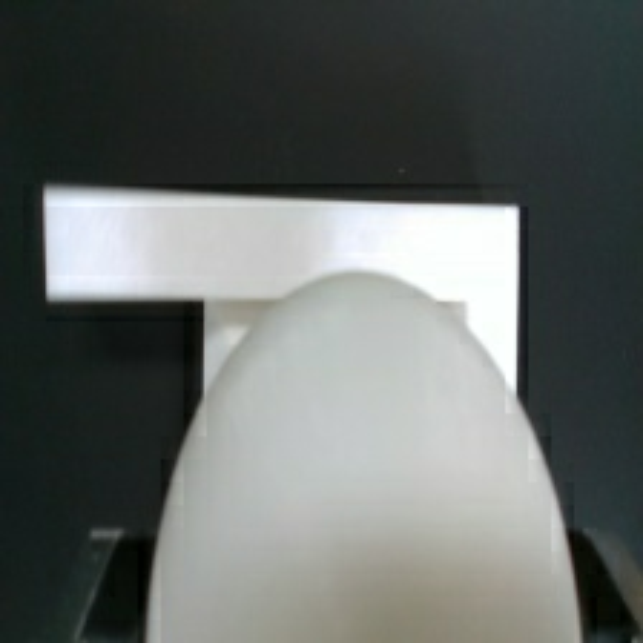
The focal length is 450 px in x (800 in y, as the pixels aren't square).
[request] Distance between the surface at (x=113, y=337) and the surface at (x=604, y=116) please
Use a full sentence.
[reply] The real-world distance between the surface at (x=113, y=337) and the surface at (x=604, y=116) is approximately 21.9 cm.
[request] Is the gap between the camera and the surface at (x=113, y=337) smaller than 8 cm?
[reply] nope
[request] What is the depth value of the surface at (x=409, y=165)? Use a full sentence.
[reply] The surface at (x=409, y=165) appears at a camera distance of 19.5 cm.
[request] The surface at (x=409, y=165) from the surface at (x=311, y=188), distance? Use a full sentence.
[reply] The distance of the surface at (x=409, y=165) from the surface at (x=311, y=188) is about 4.2 cm.
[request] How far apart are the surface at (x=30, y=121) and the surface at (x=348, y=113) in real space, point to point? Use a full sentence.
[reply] distance from the surface at (x=30, y=121) to the surface at (x=348, y=113) is roughly 12.8 cm
